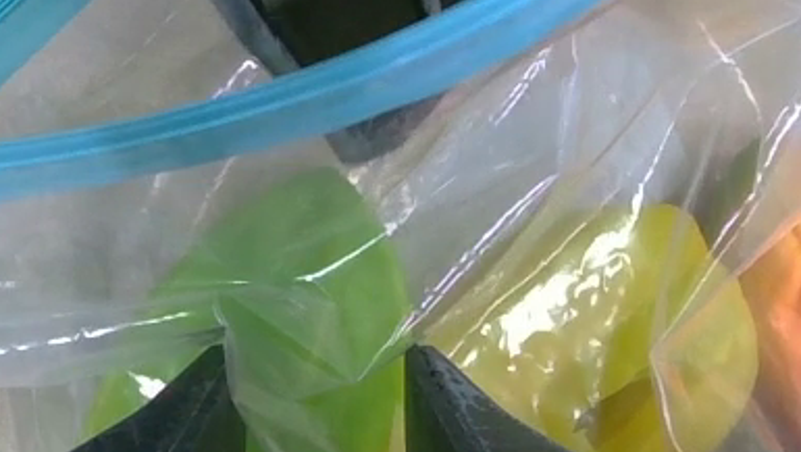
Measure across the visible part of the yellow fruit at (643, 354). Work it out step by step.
Physical size ≈ 5.9 cm
Endpoints: (518, 241), (729, 432)
Apparent size = sqrt((729 - 518)^2 + (432 - 241)^2) = 285 px
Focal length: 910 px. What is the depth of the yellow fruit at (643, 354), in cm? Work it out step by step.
Depth = focal length * physical size / apparent size = 910 * 5.9 / 285 = 18.8 cm
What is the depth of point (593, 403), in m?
0.178
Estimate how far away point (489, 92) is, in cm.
20.4
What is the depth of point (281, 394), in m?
0.159
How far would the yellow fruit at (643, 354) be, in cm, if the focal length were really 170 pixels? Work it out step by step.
Depth = focal length * physical size / apparent size = 170 * 5.9 / 285 = 3.5 cm
